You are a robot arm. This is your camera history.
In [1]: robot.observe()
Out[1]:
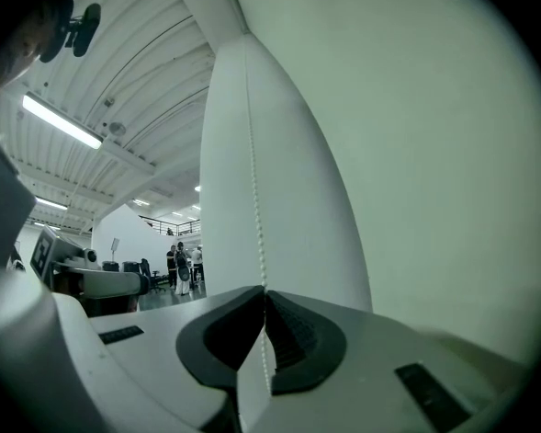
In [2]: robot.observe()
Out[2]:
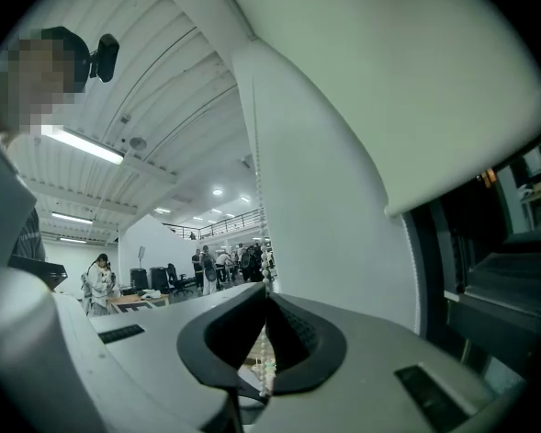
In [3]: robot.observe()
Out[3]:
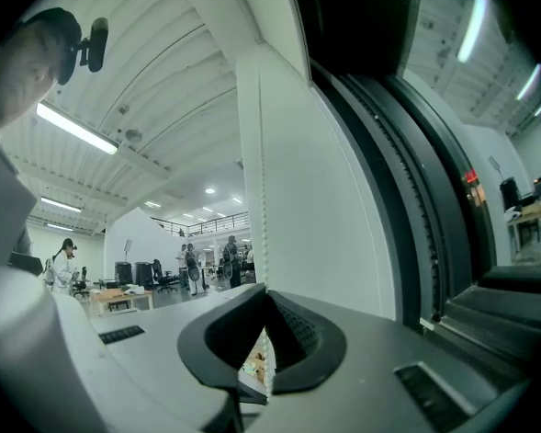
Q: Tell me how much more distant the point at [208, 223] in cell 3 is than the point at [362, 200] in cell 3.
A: 3.909 meters
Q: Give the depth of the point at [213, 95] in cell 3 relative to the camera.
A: 1.080 meters
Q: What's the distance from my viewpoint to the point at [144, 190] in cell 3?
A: 2.071 meters
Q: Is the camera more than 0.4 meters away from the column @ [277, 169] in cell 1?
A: no
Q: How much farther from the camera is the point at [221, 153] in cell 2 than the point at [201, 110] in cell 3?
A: 0.626 meters
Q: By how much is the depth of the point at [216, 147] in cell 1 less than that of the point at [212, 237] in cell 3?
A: 3.613 meters
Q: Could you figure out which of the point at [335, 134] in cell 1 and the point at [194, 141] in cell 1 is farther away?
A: the point at [194, 141] in cell 1
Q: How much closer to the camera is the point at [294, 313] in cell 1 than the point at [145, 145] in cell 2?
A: 0.954 meters
